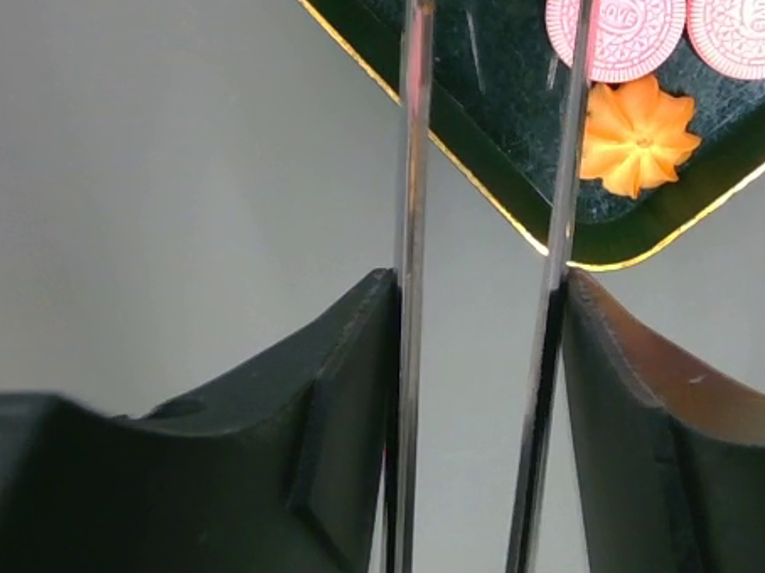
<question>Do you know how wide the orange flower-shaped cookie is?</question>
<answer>1.6 inches</answer>
